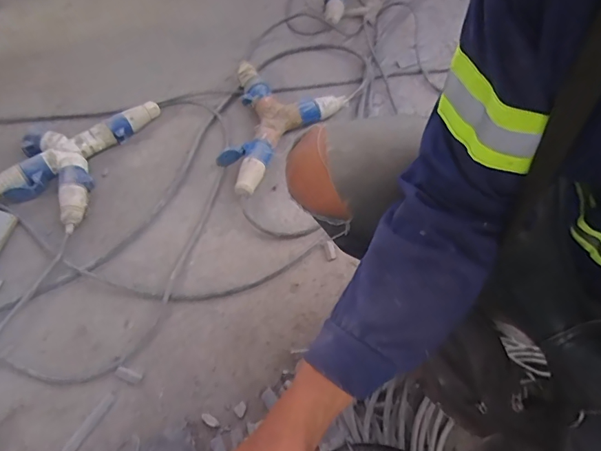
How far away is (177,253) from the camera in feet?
2.66

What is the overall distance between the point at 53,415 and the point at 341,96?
0.82 metres

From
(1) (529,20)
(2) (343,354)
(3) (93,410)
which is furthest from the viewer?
(3) (93,410)

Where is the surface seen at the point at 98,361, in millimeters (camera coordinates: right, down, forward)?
(-321, 217, 695)

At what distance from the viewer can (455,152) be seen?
34.4cm

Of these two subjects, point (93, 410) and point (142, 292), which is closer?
point (93, 410)

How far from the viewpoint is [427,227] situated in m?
0.37

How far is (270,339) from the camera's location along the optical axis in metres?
0.74

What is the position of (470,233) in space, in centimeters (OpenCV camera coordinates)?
(14.0, 0.6, 36.6)

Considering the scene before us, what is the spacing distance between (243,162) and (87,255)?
0.34 metres

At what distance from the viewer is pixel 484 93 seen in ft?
1.00

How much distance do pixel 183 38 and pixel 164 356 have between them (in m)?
0.92

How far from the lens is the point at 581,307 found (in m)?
0.42

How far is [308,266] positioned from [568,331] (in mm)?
468

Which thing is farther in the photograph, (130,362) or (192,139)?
(192,139)

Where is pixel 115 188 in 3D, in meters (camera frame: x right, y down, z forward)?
(-0.369, -0.074, 0.873)

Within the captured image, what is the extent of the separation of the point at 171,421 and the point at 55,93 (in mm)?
931

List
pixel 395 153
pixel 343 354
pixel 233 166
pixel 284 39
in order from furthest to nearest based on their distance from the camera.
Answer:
1. pixel 284 39
2. pixel 233 166
3. pixel 395 153
4. pixel 343 354

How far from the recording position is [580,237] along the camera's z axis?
1.254 ft

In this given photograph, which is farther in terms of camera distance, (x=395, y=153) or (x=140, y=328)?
(x=140, y=328)

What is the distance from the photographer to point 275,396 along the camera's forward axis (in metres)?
0.69

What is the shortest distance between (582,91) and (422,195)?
0.485ft

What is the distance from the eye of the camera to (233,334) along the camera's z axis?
73.2 centimetres
